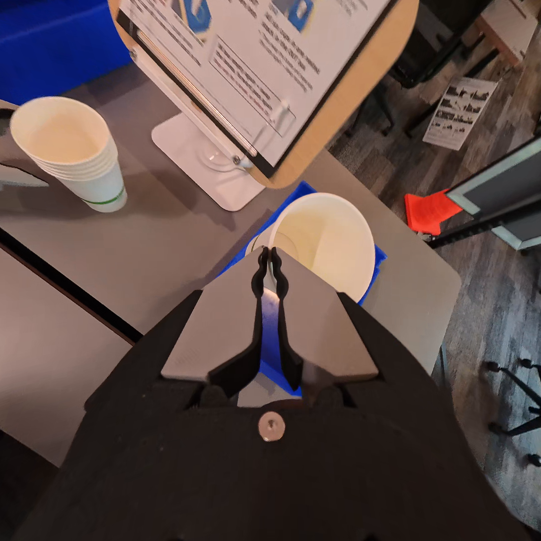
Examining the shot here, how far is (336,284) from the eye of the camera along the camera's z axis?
0.19 m

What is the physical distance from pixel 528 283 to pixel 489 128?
1715mm

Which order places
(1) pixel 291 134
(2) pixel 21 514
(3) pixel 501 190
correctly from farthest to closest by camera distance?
(3) pixel 501 190, (2) pixel 21 514, (1) pixel 291 134

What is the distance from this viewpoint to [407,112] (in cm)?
204.9

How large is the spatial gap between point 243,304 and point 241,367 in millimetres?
26

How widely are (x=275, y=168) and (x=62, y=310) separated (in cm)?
37.0

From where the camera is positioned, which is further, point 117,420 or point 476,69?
point 476,69

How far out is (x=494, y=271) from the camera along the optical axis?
1895 millimetres

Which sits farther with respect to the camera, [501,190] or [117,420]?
[501,190]

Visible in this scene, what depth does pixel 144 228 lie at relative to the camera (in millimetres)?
397

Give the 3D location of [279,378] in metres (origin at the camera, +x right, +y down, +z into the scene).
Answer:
(0.014, 0.170, 0.359)

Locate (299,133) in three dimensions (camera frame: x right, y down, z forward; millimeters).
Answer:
(35, -166, 276)

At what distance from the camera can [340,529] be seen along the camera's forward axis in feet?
0.12

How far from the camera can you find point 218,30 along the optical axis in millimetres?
255

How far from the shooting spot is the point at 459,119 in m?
1.68

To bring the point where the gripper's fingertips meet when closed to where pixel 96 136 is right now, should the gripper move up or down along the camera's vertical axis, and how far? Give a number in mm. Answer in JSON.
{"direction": "up", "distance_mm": 157}

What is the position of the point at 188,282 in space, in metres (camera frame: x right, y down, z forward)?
(-0.144, 0.021, 0.399)

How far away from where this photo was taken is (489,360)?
1.63 m

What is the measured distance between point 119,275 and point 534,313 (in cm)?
297.5

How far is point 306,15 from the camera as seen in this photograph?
0.709ft

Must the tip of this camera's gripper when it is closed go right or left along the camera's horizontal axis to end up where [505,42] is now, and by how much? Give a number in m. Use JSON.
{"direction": "right", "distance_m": 1.336}

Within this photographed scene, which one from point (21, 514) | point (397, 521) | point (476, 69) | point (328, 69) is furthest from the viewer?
point (476, 69)

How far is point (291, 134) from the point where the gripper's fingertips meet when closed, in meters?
0.20

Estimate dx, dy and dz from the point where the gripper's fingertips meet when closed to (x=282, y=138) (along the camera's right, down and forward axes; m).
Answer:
(0.015, -0.152, 0.134)

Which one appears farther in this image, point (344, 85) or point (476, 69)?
point (476, 69)

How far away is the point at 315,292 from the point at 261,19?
300mm

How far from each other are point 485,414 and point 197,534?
7.363 ft
